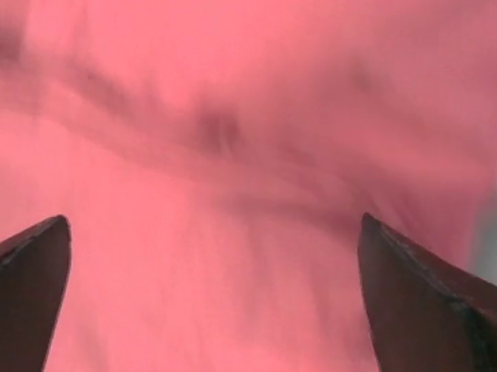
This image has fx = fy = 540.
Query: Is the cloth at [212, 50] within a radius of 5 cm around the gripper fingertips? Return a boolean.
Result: False
